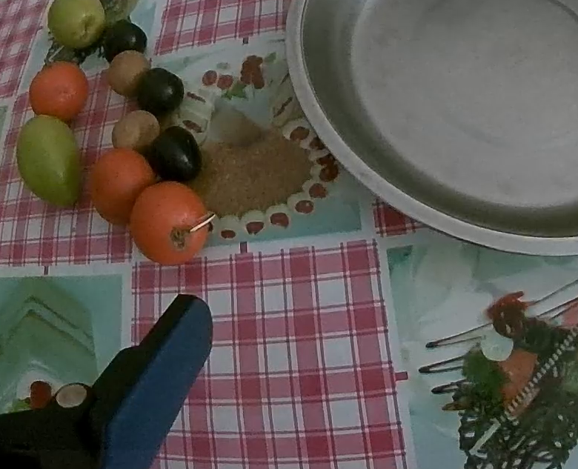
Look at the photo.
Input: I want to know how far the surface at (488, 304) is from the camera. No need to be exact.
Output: 17 cm.
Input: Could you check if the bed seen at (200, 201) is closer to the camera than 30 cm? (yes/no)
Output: I can't answer that: there isn't a bed in the photo.
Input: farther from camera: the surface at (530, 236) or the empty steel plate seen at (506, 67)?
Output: That's the empty steel plate seen at (506, 67).
